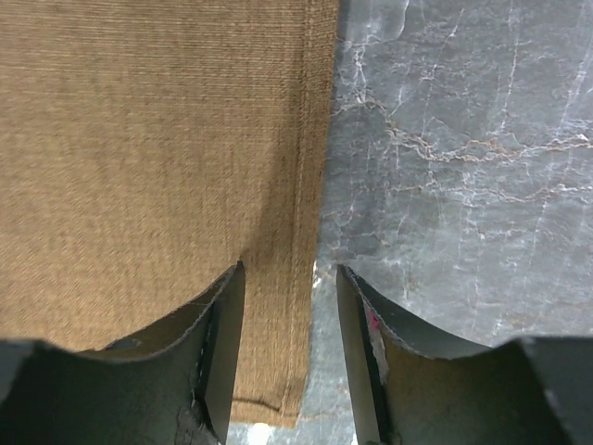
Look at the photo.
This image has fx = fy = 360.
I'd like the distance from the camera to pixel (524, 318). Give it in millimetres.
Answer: 168 mm, roughly.
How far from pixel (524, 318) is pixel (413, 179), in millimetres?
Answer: 90 mm
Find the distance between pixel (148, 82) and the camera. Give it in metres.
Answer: It's 0.128 m away.
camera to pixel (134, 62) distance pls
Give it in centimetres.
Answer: 12.5 cm from the camera.
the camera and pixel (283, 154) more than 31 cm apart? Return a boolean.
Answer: False
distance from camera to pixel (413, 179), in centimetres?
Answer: About 14.2 cm from the camera.
